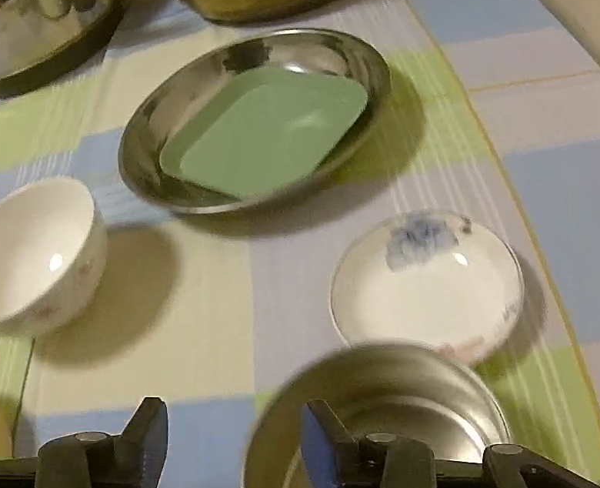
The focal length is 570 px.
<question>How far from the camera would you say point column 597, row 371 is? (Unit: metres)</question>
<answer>0.263 metres.</answer>
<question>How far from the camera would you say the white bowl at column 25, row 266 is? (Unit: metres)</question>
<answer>0.392 metres.</answer>
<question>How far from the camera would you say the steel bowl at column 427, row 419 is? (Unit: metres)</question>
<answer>0.271 metres.</answer>
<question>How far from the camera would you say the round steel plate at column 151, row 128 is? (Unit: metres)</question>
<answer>0.462 metres.</answer>
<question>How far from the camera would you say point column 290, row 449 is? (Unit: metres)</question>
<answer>0.264 metres.</answer>
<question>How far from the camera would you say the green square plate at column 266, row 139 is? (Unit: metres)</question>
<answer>0.446 metres.</answer>
